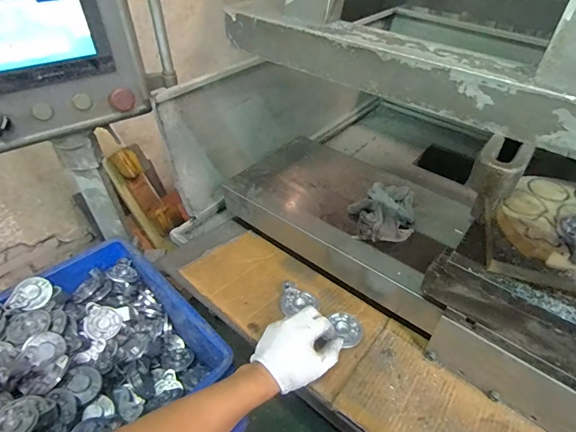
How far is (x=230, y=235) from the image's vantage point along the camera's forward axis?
2.499 feet

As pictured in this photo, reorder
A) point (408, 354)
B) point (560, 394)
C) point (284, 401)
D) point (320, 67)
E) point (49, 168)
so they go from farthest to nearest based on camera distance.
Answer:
point (49, 168) > point (284, 401) > point (408, 354) > point (560, 394) > point (320, 67)

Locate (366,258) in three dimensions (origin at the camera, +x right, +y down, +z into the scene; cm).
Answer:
(12.8, 6.9, 59.1)

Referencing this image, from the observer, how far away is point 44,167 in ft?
4.459

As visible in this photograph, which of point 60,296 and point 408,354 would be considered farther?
point 60,296

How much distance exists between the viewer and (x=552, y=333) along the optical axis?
399 mm

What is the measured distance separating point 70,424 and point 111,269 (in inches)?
12.39

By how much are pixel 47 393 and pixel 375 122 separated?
3.456ft

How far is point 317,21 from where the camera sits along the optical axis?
340 mm

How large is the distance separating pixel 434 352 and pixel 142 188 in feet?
4.495

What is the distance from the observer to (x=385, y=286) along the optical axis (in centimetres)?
62.8

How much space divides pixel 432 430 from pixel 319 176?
47.2 centimetres

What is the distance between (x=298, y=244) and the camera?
0.672 meters

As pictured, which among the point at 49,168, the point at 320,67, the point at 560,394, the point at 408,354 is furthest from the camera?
the point at 49,168

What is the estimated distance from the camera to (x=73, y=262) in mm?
760

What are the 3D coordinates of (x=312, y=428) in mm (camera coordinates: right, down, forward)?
(82, 680, 1172)

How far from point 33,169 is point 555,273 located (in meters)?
1.538

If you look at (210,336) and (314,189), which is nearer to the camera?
(210,336)

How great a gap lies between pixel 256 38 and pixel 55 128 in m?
0.446

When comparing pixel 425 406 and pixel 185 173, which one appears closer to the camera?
pixel 425 406

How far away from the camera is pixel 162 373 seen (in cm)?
76.4

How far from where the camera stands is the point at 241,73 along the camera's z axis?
74.9 cm

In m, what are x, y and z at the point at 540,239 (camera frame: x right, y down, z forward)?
(0.287, 0.027, 0.402)
